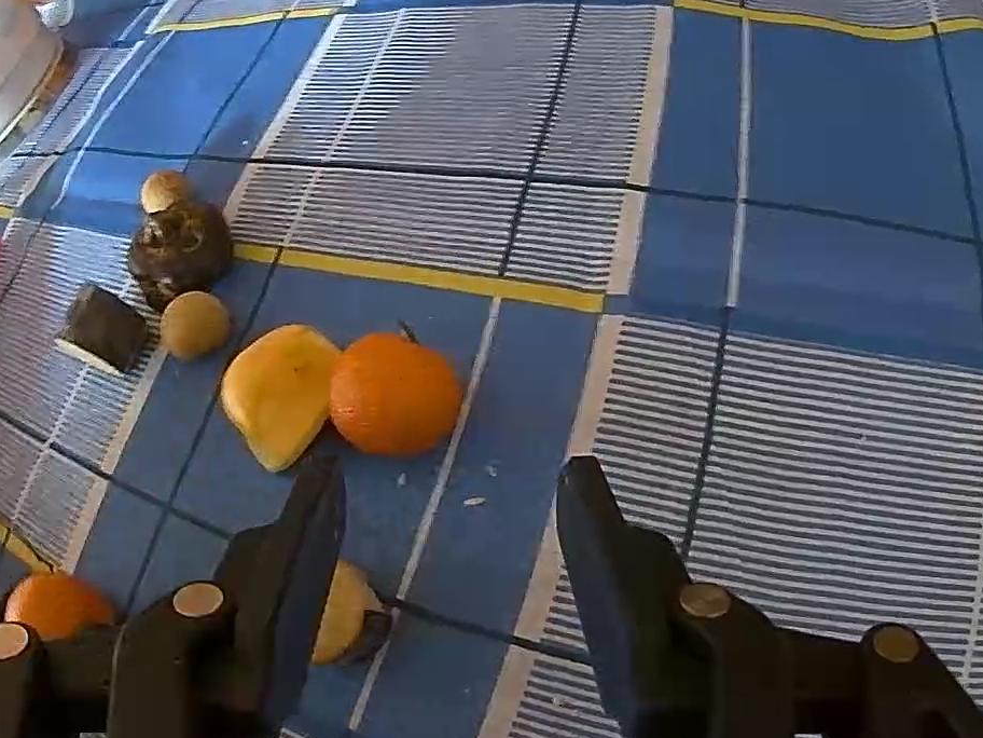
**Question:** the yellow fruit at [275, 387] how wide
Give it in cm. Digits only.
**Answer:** 4.1

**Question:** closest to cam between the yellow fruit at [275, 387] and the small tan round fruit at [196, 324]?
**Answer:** yellow fruit

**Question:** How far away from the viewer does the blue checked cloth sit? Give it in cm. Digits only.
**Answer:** 17.9

